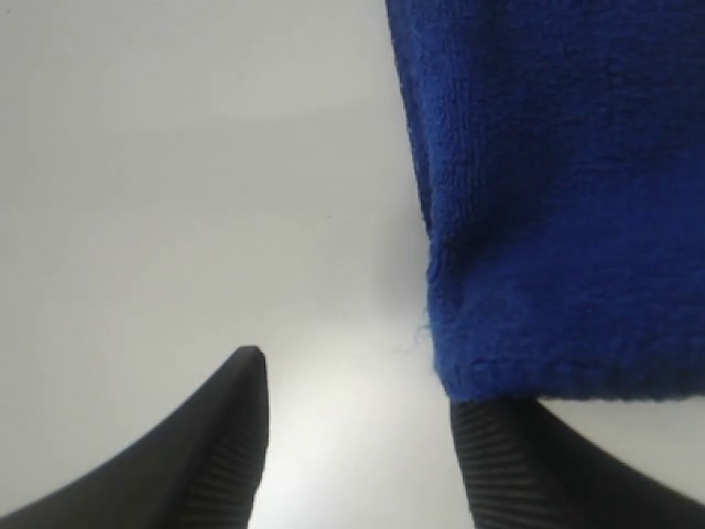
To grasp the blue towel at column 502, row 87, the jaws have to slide right.
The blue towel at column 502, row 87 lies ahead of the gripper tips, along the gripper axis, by 1.2 inches.
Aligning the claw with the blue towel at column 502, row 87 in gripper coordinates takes 1.3 inches right and 2.4 inches up.
